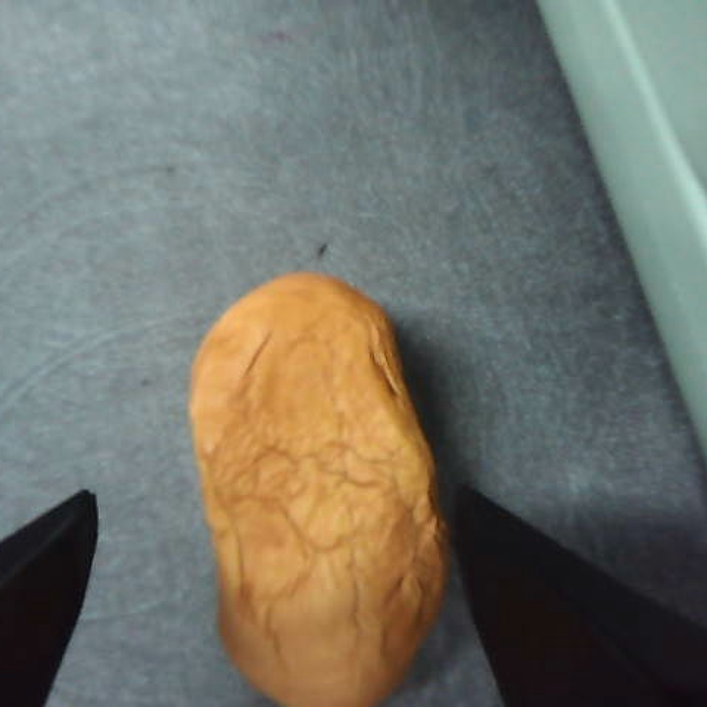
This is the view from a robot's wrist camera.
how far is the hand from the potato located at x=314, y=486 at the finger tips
Around 8 millimeters to the potato located at x=314, y=486.
